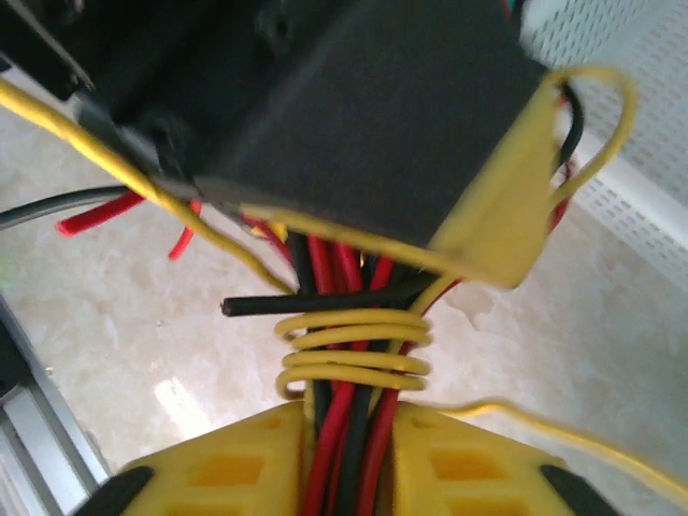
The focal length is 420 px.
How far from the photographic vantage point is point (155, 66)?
6.4 centimetres

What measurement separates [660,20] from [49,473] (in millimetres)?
597

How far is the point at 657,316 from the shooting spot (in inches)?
11.78

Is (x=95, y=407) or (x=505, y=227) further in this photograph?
(x=95, y=407)

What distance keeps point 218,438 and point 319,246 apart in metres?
0.04

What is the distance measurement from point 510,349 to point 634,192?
13.3 centimetres

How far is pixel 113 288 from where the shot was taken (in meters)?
0.34

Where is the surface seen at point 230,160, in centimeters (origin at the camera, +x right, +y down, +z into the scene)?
(-1.6, -1.4, 5.9)

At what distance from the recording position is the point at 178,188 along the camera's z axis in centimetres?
6.8

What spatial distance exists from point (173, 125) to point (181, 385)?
0.946 feet

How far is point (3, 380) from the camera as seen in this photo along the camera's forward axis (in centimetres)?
31.1

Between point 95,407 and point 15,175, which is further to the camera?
point 15,175

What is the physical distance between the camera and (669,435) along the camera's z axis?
27.8 cm

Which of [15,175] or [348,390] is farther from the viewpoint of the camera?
[15,175]

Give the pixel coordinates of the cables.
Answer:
(355,361)

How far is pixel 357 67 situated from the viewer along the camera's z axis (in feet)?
0.20

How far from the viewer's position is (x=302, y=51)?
2.41 inches

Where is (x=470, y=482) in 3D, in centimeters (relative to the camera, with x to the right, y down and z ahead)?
(1.8, 3.1, 6.0)
